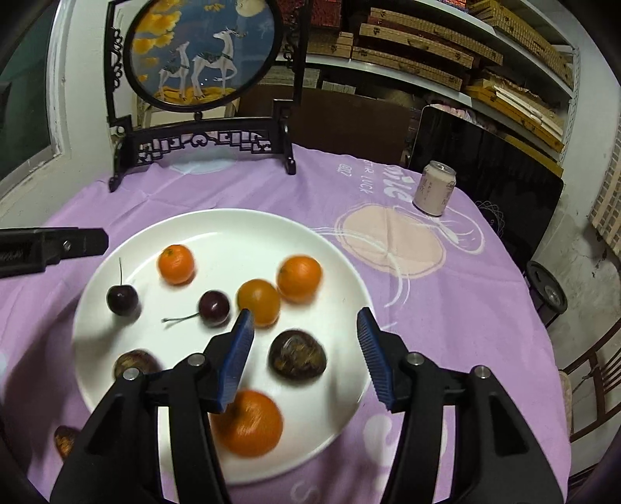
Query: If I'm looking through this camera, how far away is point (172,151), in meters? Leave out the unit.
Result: 0.412
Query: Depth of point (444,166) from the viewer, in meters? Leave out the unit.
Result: 0.367
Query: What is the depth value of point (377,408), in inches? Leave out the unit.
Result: 5.8
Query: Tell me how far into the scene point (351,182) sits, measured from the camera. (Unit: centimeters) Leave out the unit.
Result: 43.8
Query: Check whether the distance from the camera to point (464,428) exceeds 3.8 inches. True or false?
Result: False
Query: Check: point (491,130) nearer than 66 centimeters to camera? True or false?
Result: False
